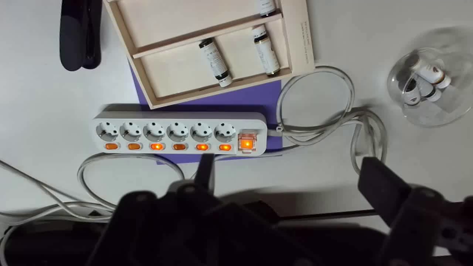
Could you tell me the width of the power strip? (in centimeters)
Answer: 7.9 centimetres
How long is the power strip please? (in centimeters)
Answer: 31.5 centimetres
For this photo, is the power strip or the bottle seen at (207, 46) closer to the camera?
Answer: The bottle
